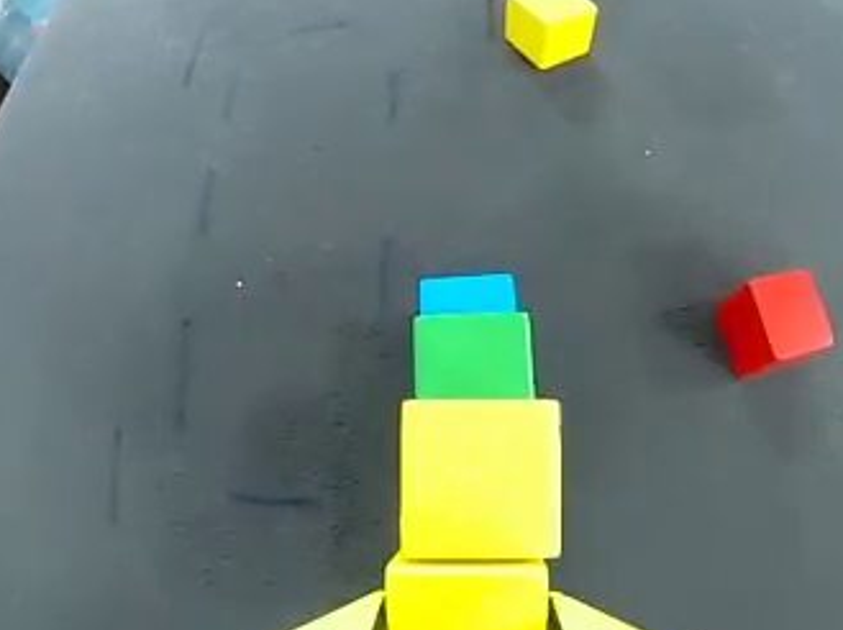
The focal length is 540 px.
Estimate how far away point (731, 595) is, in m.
0.179
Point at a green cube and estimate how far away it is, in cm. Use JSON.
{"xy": [472, 354], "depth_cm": 13.6}
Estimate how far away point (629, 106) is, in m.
0.215
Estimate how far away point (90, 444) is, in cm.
19.4
